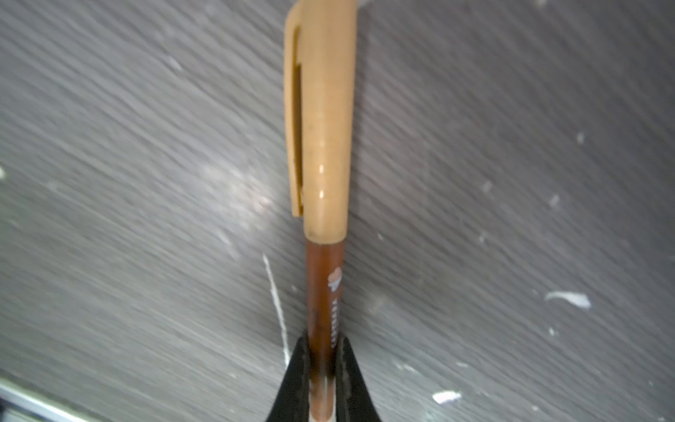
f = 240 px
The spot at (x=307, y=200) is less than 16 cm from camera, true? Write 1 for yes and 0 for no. 1
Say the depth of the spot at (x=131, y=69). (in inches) Around 2.6 in
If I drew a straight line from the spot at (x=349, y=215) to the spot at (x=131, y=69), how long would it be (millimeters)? Around 73 mm
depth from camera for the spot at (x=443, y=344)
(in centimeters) Around 9.1 cm
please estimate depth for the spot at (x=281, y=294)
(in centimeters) Around 8.7 cm
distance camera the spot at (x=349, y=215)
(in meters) Around 0.076 m
